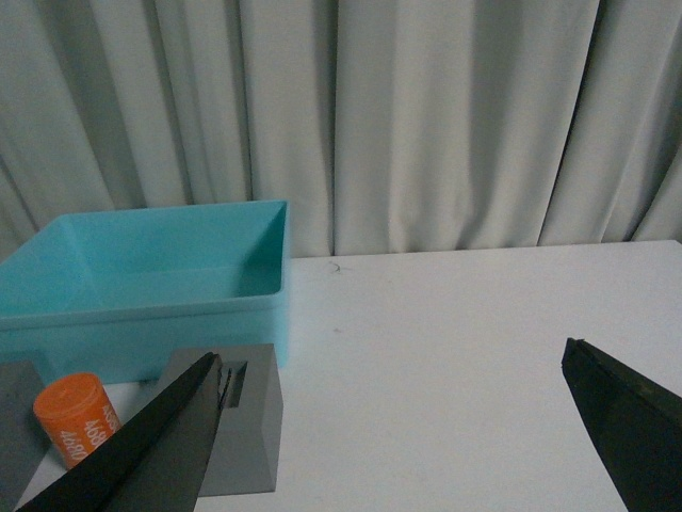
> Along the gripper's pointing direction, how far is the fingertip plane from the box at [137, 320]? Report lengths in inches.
9.3 inches forward.
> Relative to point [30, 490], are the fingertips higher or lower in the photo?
The fingertips are higher in the photo.
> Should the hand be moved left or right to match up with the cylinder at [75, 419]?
Pretty sure it's left.
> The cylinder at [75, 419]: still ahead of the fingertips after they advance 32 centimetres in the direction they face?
no
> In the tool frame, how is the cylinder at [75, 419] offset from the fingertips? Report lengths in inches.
In the end effector's own frame, reaching the cylinder at [75, 419] takes a move of 8.2 inches to the left, 7.5 inches down and 5.4 inches forward.
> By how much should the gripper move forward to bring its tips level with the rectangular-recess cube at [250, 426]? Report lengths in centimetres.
12.3 centimetres along the approach axis.
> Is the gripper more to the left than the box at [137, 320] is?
no
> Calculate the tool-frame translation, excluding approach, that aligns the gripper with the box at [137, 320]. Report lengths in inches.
The in-plane displacement from the gripper axis to the box at [137, 320] amounts to 7.8 inches to the left and 6.9 inches down.
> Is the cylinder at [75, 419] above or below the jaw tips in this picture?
In the picture, the cylinder at [75, 419] is below the jaw tips.
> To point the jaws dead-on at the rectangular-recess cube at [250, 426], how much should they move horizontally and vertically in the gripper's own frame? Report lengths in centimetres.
It's 7.2 centimetres to the left and 18.0 centimetres down in the gripper's frame.
